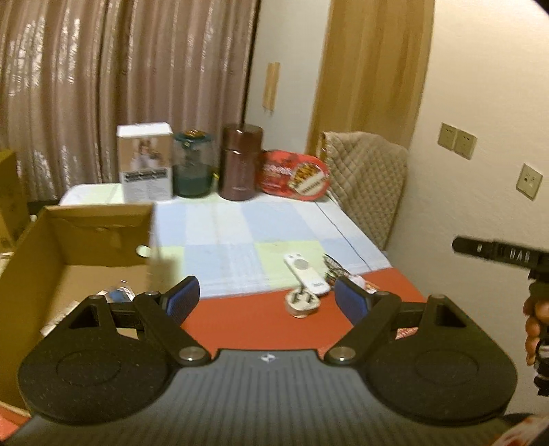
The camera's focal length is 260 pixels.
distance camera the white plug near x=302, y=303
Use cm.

39.3

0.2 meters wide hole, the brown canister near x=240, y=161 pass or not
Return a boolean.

true

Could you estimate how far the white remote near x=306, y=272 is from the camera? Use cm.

46.4

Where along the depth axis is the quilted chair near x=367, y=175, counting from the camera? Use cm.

87.8

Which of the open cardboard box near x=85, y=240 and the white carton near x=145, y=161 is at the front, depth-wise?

open cardboard box

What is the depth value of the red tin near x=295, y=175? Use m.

0.723

